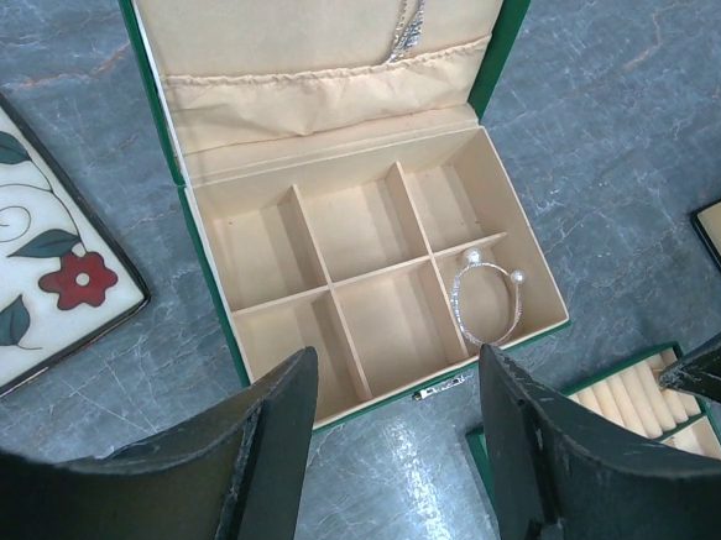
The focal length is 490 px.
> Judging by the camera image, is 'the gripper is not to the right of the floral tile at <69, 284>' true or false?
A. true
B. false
B. false
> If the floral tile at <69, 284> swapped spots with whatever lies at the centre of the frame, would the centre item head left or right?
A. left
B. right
A. left
